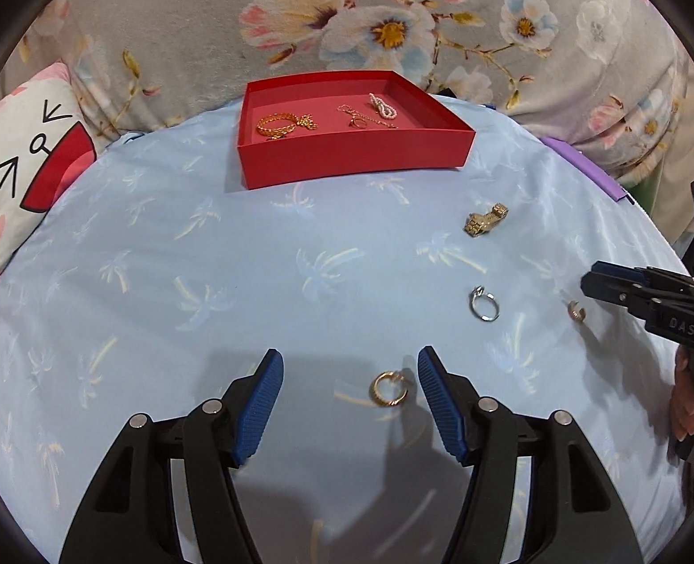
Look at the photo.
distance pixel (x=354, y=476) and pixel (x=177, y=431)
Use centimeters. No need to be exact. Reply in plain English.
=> I get 8cm.
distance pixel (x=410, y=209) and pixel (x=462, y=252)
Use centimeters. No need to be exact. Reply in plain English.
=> I get 6cm.
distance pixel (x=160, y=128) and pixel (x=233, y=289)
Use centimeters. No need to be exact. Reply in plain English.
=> I get 50cm.
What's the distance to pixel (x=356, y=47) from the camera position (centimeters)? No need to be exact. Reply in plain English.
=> It's 36cm away.
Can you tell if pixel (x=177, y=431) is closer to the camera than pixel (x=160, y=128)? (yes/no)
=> yes
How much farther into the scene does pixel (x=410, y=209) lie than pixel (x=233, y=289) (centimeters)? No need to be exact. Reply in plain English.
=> Estimated 6cm.
